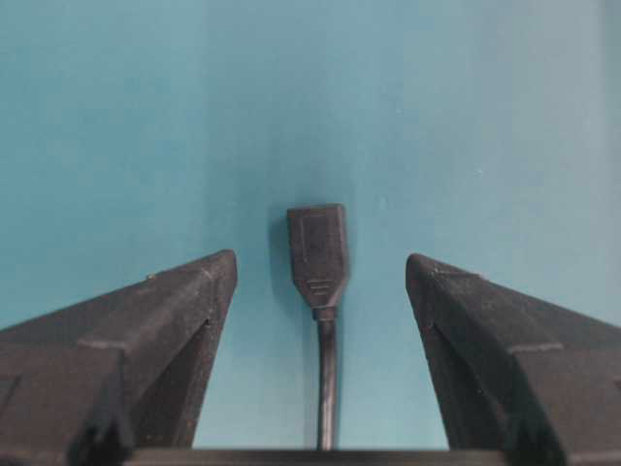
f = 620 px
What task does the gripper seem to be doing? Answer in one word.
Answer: Grasping
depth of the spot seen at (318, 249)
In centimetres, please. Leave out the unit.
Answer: 18.7
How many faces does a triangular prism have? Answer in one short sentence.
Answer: A triangular prism has five faces.
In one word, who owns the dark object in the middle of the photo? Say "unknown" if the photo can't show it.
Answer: Unknown
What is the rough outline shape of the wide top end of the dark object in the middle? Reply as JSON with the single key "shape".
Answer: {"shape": "rectangle"}
